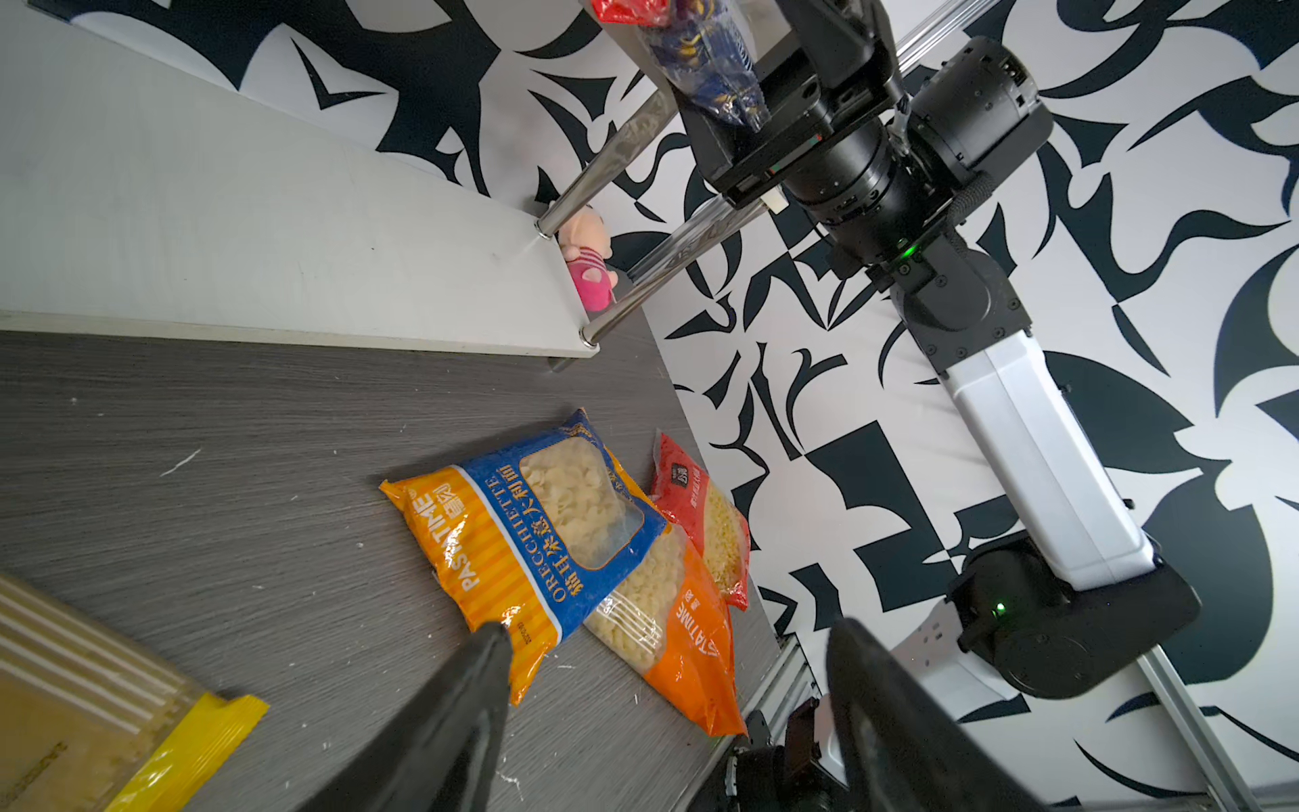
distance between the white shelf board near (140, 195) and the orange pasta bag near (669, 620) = 20.6 in
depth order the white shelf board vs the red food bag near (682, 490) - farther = the red food bag
